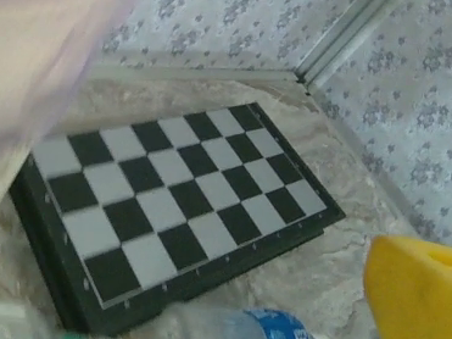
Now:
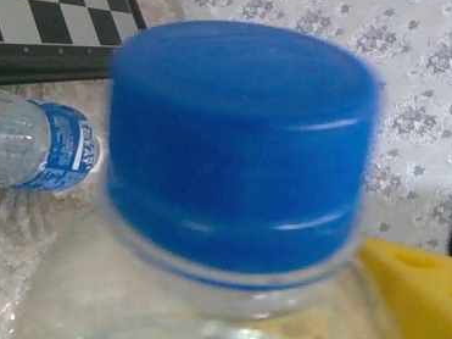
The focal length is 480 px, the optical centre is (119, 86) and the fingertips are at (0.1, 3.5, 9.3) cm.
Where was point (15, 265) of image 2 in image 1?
out of view
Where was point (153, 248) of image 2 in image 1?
out of view
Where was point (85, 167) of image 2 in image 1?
out of view
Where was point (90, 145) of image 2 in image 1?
out of view
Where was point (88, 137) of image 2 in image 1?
out of view
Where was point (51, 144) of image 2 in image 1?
out of view
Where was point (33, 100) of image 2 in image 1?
[249, 310]
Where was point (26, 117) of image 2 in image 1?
[248, 337]
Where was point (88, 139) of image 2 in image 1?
out of view
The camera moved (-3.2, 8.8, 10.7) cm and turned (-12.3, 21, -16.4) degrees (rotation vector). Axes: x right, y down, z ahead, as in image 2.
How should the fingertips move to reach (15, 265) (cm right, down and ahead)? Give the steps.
Same point in image 1: out of view, so can't triangulate
Estimated depth: about 32.9 cm
Right of the camera = (x - centre x) * depth / focal length = (15 - 119) * 32.9 / 480 = -7.1 cm
Down from the camera = (y - centre y) * depth / focal length = (265 - 86) * 32.9 / 480 = 12.3 cm
Offset = (right, down, depth) - fingertips = (-7.1, 12.3, 32.9) - (0.1, 3.5, 9.3) = (-7.2, 8.8, 23.6) cm
Between the fingers? no
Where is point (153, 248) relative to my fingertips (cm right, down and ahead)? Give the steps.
Same point in image 1: out of view, so can't triangulate
Estimated depth: about 9.7 cm
Right of the camera = (x - centre x) * depth / focal length = (153 - 119) * 9.7 / 480 = 0.7 cm
Down from the camera = (y - centre y) * depth / focal length = (248 - 86) * 9.7 / 480 = 3.3 cm
Offset = (right, down, depth) - fingertips = (0.7, 3.3, 9.7) - (0.1, 3.5, 9.3) = (0.6, -0.2, 0.4) cm
Between the fingers? yes
